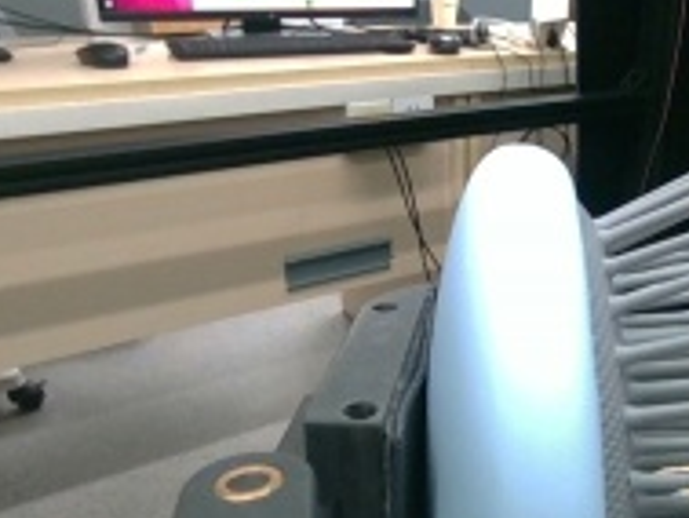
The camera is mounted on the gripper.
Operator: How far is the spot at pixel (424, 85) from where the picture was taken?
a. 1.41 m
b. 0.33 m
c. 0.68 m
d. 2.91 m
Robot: a
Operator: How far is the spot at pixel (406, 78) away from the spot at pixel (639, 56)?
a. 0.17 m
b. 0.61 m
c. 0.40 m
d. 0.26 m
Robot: c
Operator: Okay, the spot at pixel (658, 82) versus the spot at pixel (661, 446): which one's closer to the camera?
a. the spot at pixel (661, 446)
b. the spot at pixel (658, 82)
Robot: a
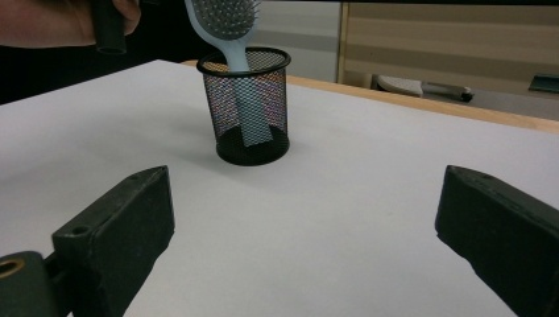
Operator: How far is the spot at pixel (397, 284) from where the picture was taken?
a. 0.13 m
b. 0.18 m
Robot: b
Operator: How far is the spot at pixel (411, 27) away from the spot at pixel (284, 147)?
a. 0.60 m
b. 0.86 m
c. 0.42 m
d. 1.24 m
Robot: d
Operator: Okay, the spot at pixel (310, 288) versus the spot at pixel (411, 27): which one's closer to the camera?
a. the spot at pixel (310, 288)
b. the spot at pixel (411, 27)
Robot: a
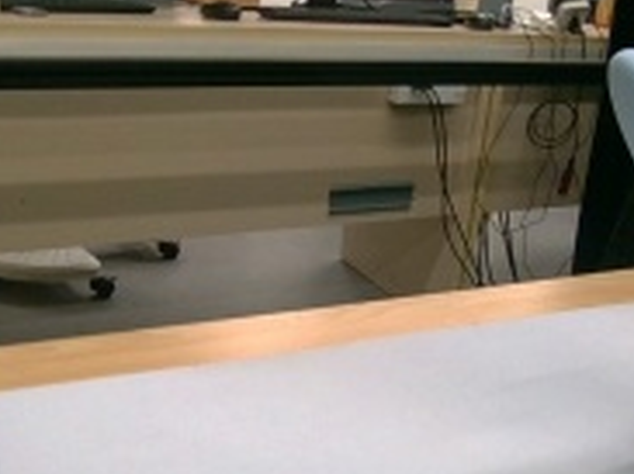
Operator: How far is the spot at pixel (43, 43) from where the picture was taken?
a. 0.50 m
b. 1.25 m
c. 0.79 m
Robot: b
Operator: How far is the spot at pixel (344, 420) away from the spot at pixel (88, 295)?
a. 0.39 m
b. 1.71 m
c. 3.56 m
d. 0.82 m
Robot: b
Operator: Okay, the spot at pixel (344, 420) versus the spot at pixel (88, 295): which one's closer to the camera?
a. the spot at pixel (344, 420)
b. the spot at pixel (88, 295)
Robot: a
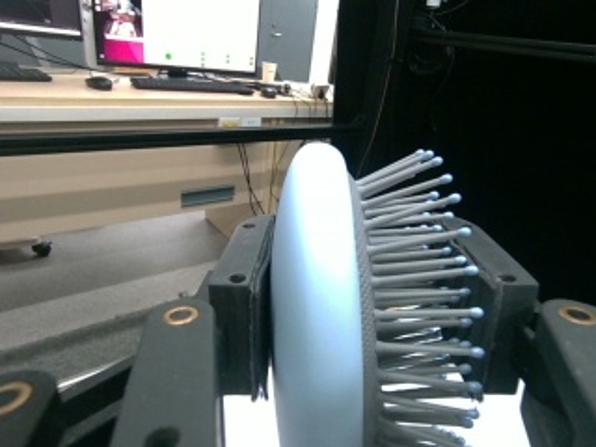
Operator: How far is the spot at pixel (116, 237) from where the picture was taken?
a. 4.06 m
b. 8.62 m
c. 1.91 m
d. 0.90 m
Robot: c
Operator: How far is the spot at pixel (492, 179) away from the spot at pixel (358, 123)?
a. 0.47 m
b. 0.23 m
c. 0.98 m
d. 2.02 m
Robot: a
